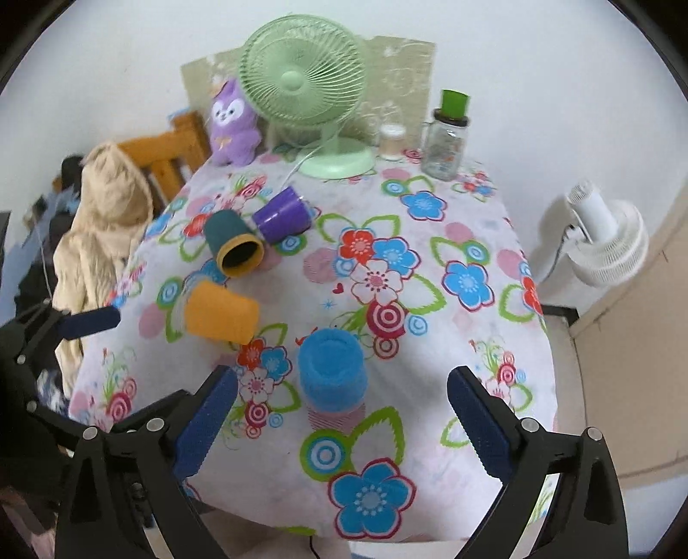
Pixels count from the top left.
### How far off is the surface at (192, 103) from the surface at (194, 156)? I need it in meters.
0.16 meters

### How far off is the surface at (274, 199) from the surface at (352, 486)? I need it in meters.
0.37 meters

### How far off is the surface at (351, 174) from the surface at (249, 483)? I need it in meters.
0.53 meters

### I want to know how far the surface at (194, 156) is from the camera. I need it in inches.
23 inches

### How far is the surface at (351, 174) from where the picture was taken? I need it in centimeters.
49 centimeters

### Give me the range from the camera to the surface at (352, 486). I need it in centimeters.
21 centimeters

